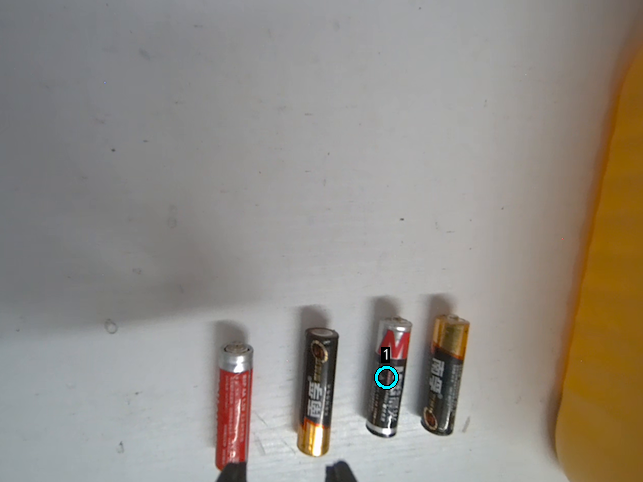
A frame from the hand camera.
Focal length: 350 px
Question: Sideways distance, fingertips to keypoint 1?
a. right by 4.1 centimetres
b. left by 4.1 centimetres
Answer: a.

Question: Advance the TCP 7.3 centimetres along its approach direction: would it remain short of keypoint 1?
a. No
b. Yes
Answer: a.

